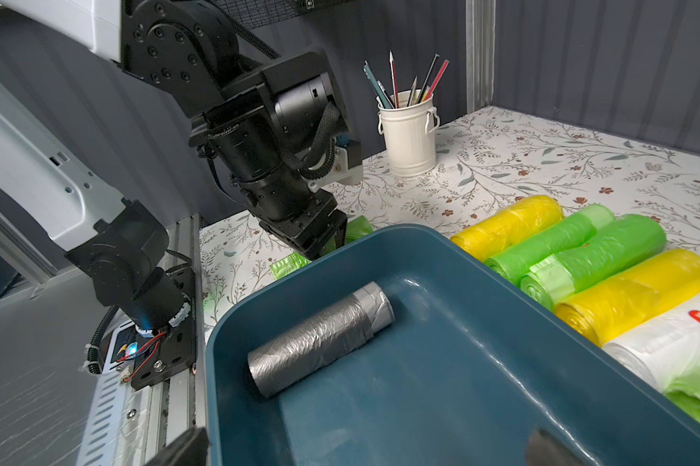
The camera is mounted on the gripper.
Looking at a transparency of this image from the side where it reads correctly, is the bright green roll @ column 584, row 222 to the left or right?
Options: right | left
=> right
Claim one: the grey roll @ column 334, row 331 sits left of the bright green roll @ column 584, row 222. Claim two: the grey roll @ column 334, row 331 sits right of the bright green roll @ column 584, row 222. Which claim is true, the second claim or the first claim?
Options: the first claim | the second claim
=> the first claim
